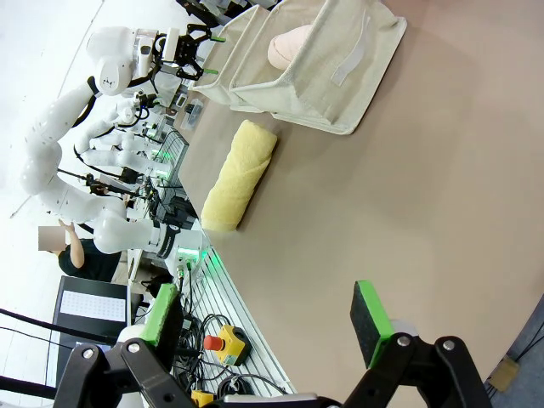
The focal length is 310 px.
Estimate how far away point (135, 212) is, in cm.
244.9
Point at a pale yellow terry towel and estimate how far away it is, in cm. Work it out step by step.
Position in the image: (248, 159)
Endpoints: (215, 230), (261, 127)
Apparent size = √((261 - 215)² + (230 - 127)²) = 113 px
True size ≈ 21.3 cm
Distance from the camera = focal length · true size / apparent size = 310 · 21.3 / 113 = 58.4 cm
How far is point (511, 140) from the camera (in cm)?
22.3
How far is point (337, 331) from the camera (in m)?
0.333
